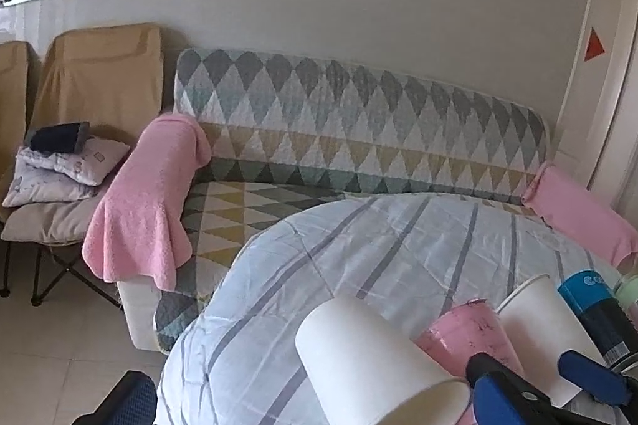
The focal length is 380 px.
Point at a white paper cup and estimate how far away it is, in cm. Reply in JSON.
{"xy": [388, 399], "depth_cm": 15.0}
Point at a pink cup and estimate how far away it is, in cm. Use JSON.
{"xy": [471, 329], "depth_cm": 20.0}
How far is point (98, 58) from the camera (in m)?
1.05
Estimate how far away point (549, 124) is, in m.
1.58
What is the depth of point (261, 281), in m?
0.30
